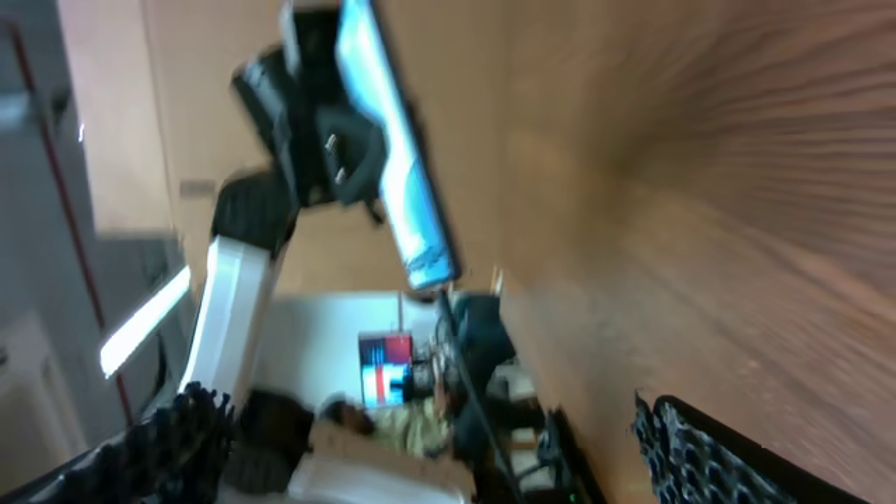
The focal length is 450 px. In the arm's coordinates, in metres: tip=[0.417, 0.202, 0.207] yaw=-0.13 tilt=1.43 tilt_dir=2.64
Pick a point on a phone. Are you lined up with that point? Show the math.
Phone: pixel (403, 168)
Spot straight below the gripper: right of the picture
Error right in the picture: about -0.148 m
Error up in the picture: about 0.068 m
Picture right, in the arm's axes = (cos(yaw), sin(yaw)) = (cos(-0.13), sin(-0.13)) = (0.992, -0.130)
Picture up, in the arm's axes = (-sin(yaw), cos(yaw)) = (0.130, 0.992)
Move = error right * picture right + error up * picture up = -0.148 * (0.992, -0.130) + 0.068 * (0.130, 0.992) = (-0.138, 0.087) m
Target = tip + move = (0.417, 0.202) + (-0.138, 0.087) = (0.279, 0.289) m
Distance to move = sqrt((-0.138)^2 + 0.087^2) = 0.163 m
Lined up (within 0.02 m)? 0.163 >= 0.02, so no
